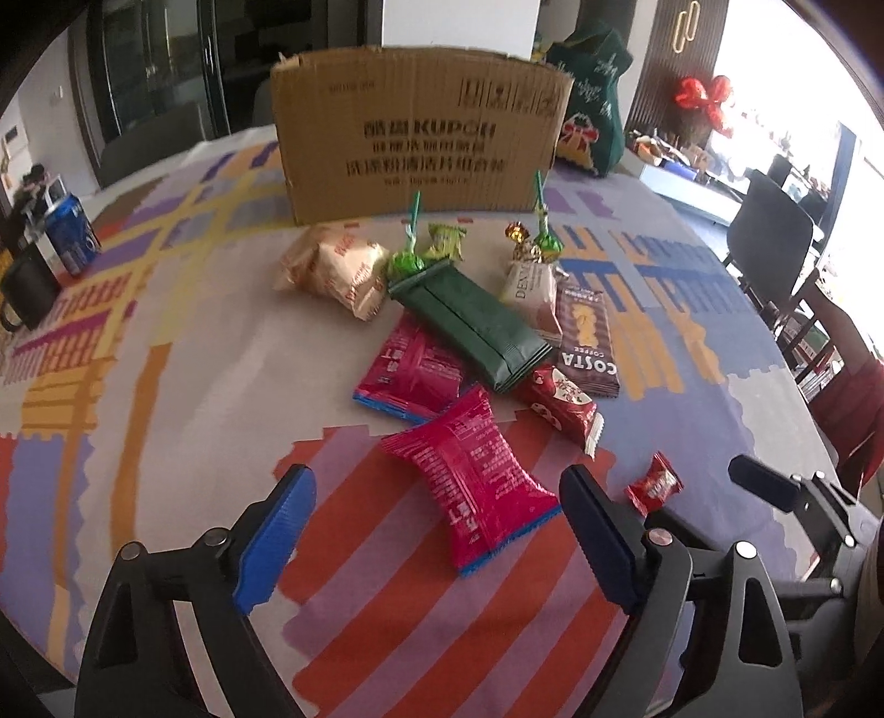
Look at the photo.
In a NumPy image array indexed as img[row, col] with row 0 at the top, is the row index of the magenta packet near [475, 481] smaller than that of the Costa bar? -> No
Is the Costa bar farther from the left or right edge of the photo? -> Left
With x increasing rightward, is the step dx from the Costa bar to the image centre positive? -> No
